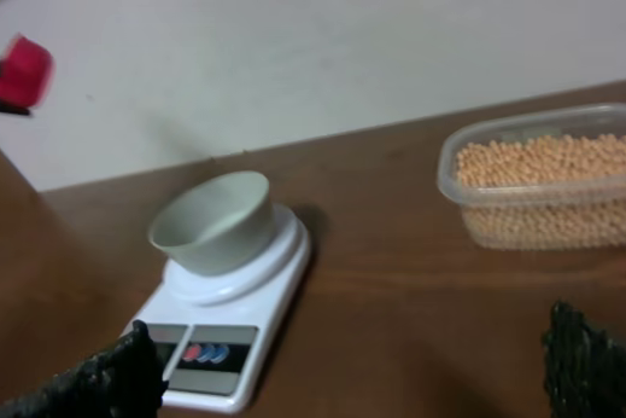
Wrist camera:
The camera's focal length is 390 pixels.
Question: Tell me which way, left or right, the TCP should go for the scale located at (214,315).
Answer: left

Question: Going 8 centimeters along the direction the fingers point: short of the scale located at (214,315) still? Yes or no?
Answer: yes

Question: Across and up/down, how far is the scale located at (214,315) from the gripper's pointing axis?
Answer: left by 11.3 centimeters, down by 15.1 centimeters

